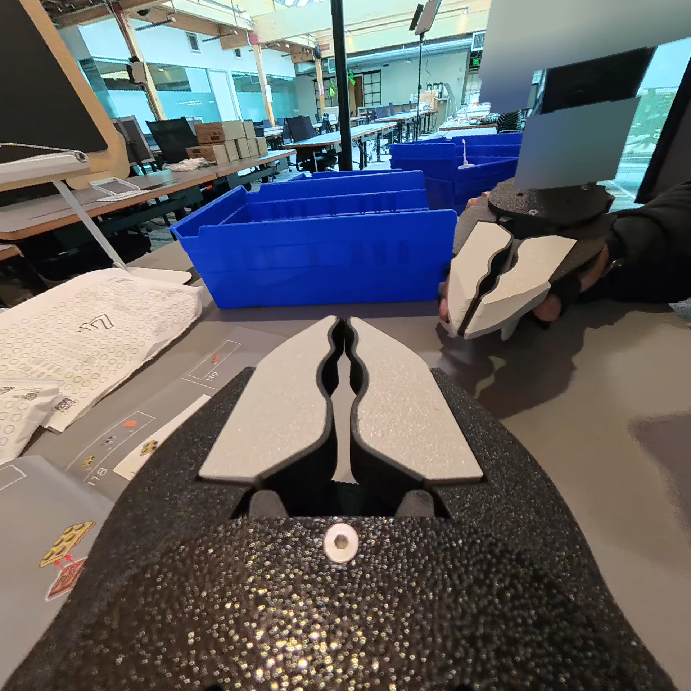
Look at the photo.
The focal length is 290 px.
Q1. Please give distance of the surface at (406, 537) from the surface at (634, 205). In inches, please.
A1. 150.4 inches

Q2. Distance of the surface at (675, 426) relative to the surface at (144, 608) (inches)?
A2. 11.4 inches

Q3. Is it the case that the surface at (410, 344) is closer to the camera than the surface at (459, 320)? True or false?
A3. false

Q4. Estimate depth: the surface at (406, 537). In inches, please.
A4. 2.0 inches

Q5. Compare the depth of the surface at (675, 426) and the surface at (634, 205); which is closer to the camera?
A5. the surface at (675, 426)

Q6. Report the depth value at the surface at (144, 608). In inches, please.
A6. 1.6 inches

